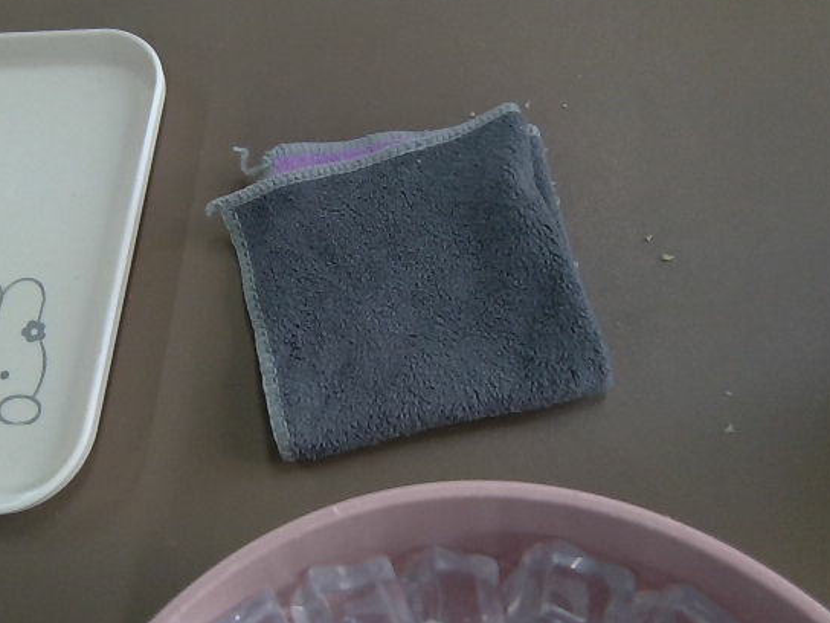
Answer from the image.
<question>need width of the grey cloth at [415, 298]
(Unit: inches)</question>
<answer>4.8 inches</answer>
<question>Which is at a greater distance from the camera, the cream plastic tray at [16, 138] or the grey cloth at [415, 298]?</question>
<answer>the cream plastic tray</answer>
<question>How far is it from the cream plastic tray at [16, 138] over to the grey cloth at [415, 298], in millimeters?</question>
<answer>207 millimeters</answer>
